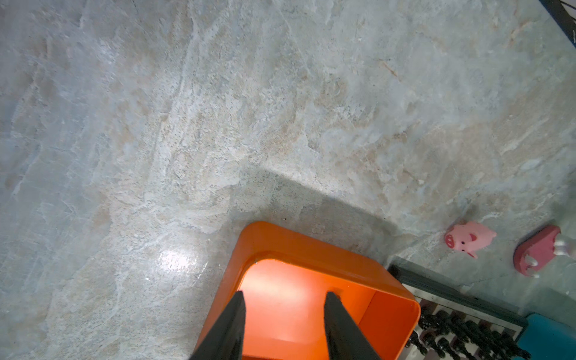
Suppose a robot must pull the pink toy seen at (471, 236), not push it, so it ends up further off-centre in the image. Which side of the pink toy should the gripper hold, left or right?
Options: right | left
right
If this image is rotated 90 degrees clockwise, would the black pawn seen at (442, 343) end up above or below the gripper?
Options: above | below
below
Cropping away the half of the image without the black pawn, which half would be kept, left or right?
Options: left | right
right
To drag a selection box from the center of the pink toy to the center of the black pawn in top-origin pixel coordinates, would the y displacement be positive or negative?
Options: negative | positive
positive
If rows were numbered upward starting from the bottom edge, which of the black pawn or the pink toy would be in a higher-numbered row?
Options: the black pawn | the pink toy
the pink toy
